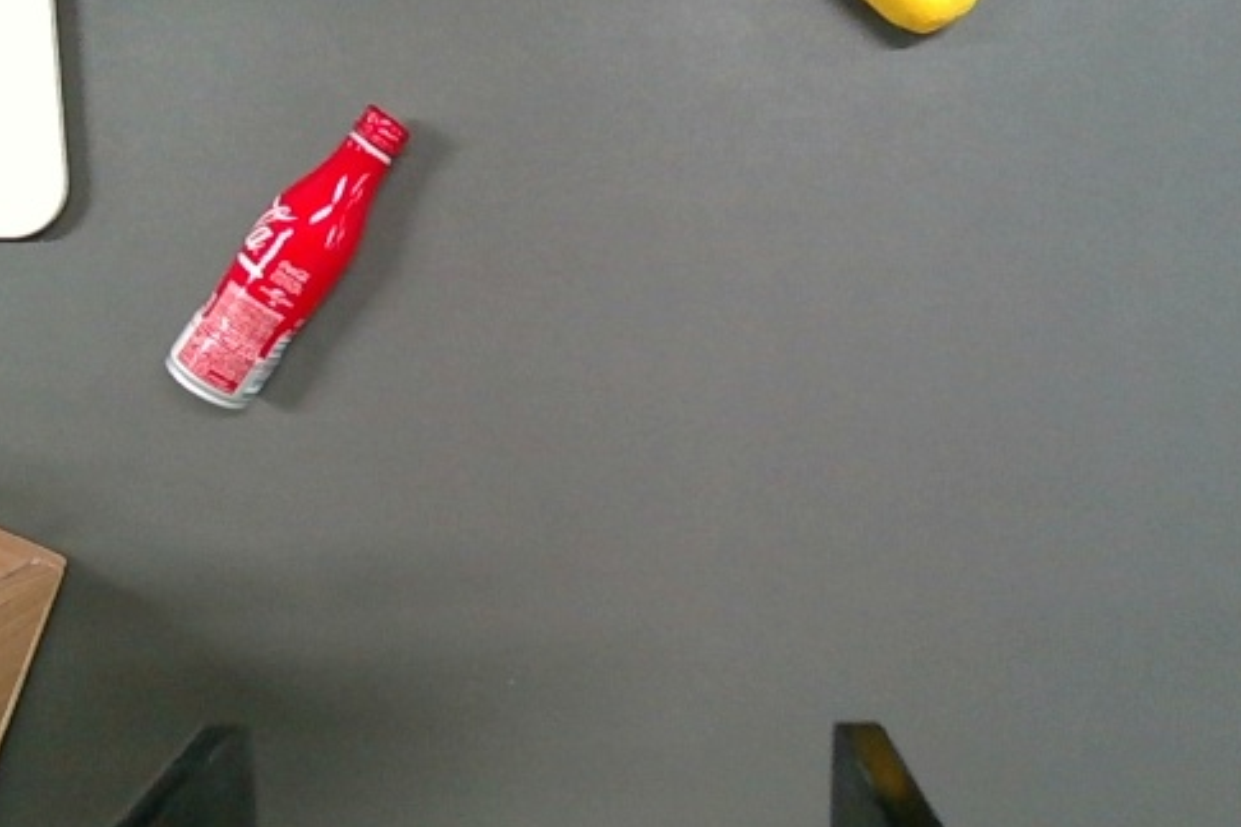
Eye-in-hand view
I'm about to grab the coke bottle. How wide is it in centimetres? Reply in plain English.
Answer:
Best guess: 5.1 centimetres.
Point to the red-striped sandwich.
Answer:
I can't find the red-striped sandwich in this picture.
